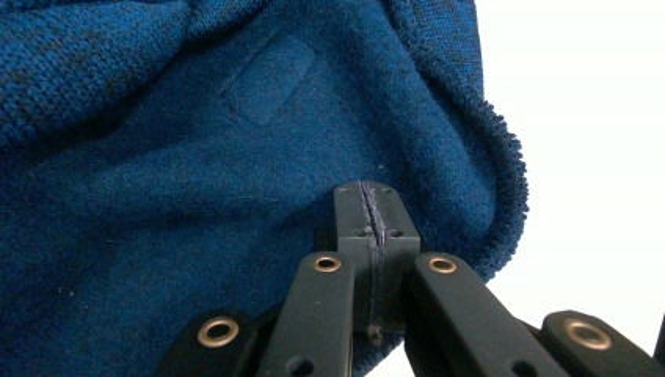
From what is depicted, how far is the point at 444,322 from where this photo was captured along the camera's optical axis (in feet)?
0.18

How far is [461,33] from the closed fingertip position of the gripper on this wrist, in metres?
0.07

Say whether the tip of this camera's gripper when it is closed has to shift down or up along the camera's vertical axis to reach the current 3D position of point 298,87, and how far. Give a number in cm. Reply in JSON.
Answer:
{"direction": "up", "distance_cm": 4.1}

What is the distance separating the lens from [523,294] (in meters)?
0.12

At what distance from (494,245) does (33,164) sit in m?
0.13

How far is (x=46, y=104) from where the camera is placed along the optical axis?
0.264ft

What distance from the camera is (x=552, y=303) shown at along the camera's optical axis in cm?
12.7

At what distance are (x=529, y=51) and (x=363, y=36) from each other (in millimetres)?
90

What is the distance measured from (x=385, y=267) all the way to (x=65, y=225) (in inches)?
3.42

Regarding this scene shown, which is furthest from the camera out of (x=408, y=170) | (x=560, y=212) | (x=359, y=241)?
(x=560, y=212)

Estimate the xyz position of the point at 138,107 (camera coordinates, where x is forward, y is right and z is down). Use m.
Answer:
(0.101, -0.058, -0.024)

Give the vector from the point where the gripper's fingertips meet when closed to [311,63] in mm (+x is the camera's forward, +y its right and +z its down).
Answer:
(0, -17, -49)

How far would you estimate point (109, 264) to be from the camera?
0.09m

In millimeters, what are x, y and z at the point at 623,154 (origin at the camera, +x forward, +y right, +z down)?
(149, 128, -15)

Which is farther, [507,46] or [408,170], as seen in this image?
[507,46]

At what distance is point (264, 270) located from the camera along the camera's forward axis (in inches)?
3.78

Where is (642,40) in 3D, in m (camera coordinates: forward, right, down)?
(0.166, 0.152, -0.073)

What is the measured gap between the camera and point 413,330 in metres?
0.07

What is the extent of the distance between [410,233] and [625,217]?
12.4 centimetres

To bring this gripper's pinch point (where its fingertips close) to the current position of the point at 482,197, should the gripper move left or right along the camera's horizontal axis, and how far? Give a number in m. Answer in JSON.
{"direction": "right", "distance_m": 0.034}

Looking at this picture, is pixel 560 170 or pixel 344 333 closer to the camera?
pixel 344 333

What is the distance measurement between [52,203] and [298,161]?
6.8 centimetres

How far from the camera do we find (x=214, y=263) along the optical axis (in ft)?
0.31

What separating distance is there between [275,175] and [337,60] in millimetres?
46

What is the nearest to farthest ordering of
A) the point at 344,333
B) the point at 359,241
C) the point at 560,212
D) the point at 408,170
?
the point at 344,333 < the point at 359,241 < the point at 408,170 < the point at 560,212

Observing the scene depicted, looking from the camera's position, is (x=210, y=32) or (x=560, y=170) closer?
(x=210, y=32)

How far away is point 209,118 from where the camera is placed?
0.10 meters
